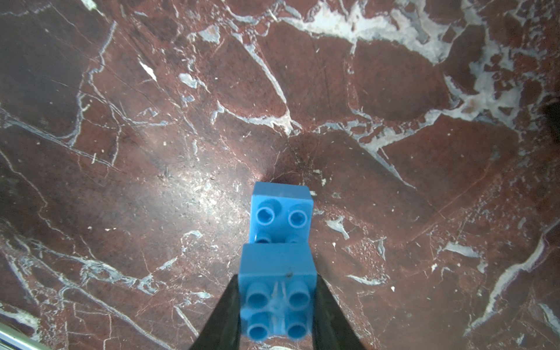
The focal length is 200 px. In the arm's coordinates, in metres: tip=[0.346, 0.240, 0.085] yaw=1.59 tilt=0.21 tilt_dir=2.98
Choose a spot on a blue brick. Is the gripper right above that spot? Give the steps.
Blue brick: pixel (277, 267)
Going straight down, the gripper lands at: (276, 284)
Gap right in the image ≈ -0.001 m
Gap up in the image ≈ 0.016 m
Image right, in the arm's axes = (cos(yaw), sin(yaw)) = (cos(1.59), sin(1.59)) = (-0.019, 1.000)
Image up, in the arm's axes = (-sin(yaw), cos(yaw)) = (-1.000, -0.019)
Move = gap right * image right + gap up * image up = -0.001 * (-0.019, 1.000) + 0.016 * (-1.000, -0.019) = (-0.016, -0.001) m
Target = tip + move = (0.346, 0.240) + (-0.016, -0.001) = (0.330, 0.239) m
Distance to move = sqrt((-0.016)^2 + (-0.001)^2) = 0.016 m
Lined up (within 0.02 m)? 0.016 < 0.02, so yes
